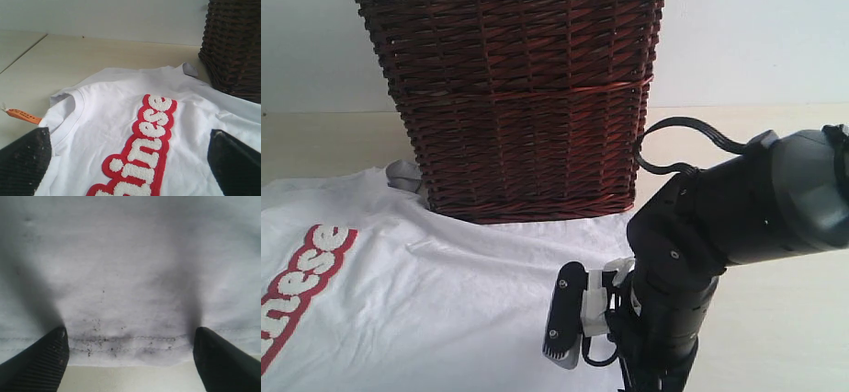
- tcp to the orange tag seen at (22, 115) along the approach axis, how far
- 0.184 meters.
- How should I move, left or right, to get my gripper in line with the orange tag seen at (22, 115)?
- Left.
